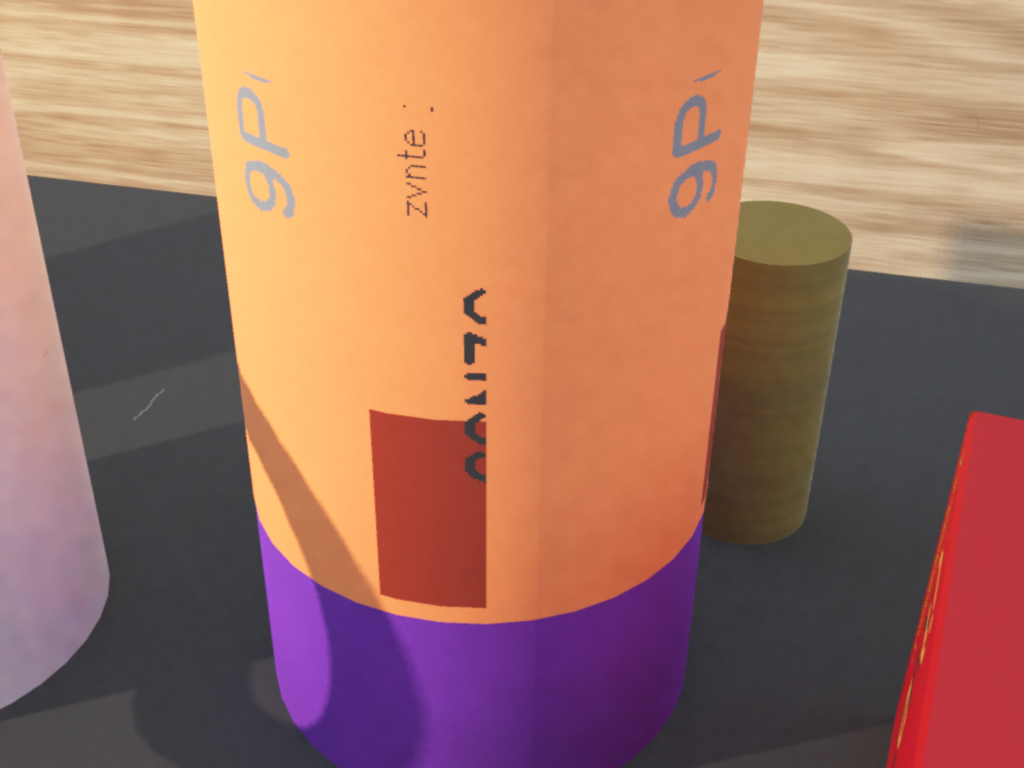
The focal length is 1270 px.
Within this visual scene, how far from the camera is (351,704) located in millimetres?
200

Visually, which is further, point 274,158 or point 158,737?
point 158,737

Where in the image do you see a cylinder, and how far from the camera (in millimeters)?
(774, 369), 239 millimeters

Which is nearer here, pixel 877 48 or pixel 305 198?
pixel 305 198

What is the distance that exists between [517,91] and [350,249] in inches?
1.15

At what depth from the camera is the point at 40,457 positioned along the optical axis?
21.3 cm

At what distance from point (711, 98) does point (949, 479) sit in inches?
6.15

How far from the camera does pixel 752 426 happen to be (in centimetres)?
24.6

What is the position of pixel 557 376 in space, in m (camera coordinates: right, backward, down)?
(0.006, -0.163, -0.001)

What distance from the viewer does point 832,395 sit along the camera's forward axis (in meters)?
0.310

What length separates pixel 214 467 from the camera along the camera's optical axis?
11.11 inches

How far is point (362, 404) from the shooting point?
167 millimetres

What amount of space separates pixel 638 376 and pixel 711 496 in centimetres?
9.6

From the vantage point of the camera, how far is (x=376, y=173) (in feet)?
0.485

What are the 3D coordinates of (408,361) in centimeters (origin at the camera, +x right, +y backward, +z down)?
(-1.3, -16.1, -0.3)

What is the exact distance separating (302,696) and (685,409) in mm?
83

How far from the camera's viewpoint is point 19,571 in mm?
214

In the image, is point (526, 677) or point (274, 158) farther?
point (526, 677)
